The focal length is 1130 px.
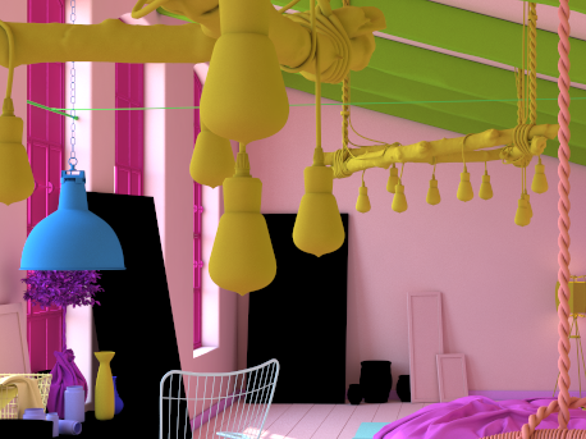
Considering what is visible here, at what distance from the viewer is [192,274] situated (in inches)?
446

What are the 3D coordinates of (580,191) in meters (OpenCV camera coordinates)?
(3.36, -0.33, 13.07)

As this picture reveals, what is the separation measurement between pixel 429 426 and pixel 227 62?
799 centimetres

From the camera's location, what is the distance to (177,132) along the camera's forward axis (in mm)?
10745

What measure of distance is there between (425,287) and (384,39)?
14.2 feet

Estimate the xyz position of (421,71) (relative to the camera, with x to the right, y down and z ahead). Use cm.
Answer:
(110, -127, 969)

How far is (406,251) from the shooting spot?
13350 mm

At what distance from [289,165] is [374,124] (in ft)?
3.66

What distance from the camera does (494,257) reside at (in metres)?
13.2

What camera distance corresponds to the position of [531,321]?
1311 cm

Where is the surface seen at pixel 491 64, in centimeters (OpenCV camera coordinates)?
(169, -132, 954)

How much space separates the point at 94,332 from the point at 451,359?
19.2 ft

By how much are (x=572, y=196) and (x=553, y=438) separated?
12.2 metres

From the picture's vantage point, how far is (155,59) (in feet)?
7.98

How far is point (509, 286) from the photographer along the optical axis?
13163mm

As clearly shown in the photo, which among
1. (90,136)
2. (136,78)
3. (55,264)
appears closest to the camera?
(55,264)

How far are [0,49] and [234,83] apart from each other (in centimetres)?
121

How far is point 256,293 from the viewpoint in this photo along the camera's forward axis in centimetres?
1338

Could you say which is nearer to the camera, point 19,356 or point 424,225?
point 19,356

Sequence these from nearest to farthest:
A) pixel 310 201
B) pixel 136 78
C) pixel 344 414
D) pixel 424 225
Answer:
pixel 310 201, pixel 136 78, pixel 344 414, pixel 424 225

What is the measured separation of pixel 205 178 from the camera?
2.48 meters

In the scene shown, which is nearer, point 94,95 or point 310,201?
point 310,201
